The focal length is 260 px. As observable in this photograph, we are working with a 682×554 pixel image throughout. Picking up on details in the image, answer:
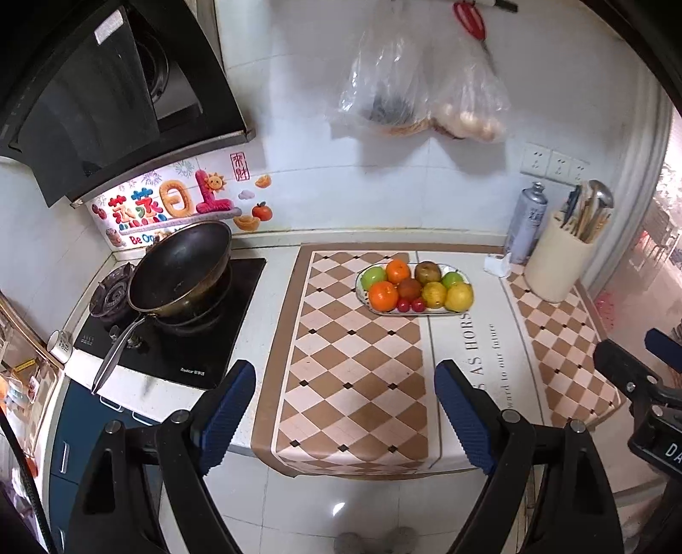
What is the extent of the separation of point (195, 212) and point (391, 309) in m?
0.640

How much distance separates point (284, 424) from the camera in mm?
412

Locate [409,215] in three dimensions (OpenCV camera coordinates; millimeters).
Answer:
(179, -203, 676)

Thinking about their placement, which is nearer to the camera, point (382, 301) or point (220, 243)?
point (382, 301)

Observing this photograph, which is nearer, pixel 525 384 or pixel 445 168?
pixel 525 384

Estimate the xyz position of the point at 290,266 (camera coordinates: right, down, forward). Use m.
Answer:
(-0.144, -0.063, 0.696)

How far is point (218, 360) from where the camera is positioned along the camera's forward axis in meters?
0.504

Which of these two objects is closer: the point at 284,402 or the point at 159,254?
the point at 284,402

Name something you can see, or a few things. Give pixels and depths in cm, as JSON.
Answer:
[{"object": "checkered mat", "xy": [354, 375], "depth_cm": 47.5}]

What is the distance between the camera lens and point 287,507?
0.822m

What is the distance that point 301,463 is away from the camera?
396mm

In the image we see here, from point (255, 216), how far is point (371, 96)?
0.476 metres

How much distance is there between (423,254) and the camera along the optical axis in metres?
0.695

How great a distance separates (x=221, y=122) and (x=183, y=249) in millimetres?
365

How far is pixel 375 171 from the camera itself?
0.588 meters

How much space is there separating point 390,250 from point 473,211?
26.7 cm

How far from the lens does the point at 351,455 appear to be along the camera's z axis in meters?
0.371

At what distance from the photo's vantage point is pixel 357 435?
1.292 ft
